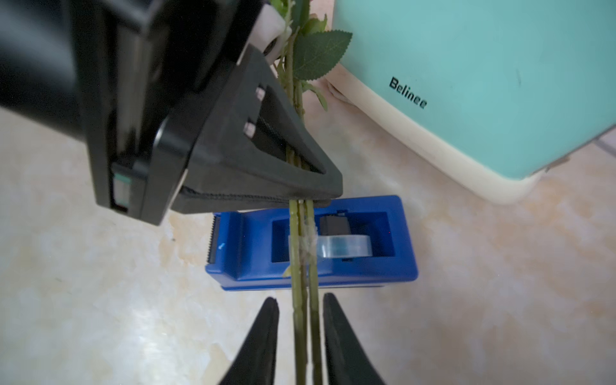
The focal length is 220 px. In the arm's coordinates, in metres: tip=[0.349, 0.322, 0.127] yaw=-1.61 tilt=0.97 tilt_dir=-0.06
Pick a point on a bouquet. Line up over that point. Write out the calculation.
Bouquet: pixel (294, 217)
Where the gripper would land: (301, 308)
Error right in the image ~ -0.003 m
Error up in the image ~ 0.038 m
Image right, in the arm's axes = (cos(yaw), sin(yaw)) = (cos(-1.61), sin(-1.61)) = (-0.039, -0.999)
Image up, in the arm's axes = (-sin(yaw), cos(yaw)) = (0.999, -0.039)
Move = error right * image right + error up * image up = -0.003 * (-0.039, -0.999) + 0.038 * (0.999, -0.039) = (0.038, 0.002) m
New position = tip + move = (0.349, 0.322) + (0.038, 0.002) = (0.387, 0.324) m
Length of the move = sqrt(0.038**2 + 0.002**2) = 0.038 m
Lined up already (within 0.02 m)? 0.038 >= 0.02, so no
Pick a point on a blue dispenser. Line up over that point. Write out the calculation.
Blue dispenser: pixel (400, 233)
Where the gripper would land: (301, 308)
Error right in the image ~ 0.074 m
Error up in the image ~ 0.047 m
Image right, in the arm's axes = (cos(yaw), sin(yaw)) = (cos(-1.61), sin(-1.61)) = (-0.039, -0.999)
Image up, in the arm's axes = (-sin(yaw), cos(yaw)) = (0.999, -0.039)
Move = error right * image right + error up * image up = 0.074 * (-0.039, -0.999) + 0.047 * (0.999, -0.039) = (0.044, -0.076) m
New position = tip + move = (0.349, 0.322) + (0.044, -0.076) = (0.393, 0.246) m
Length of the move = sqrt(0.044**2 + (-0.076)**2) = 0.088 m
Lined up already (within 0.02 m)? 0.088 >= 0.02, so no
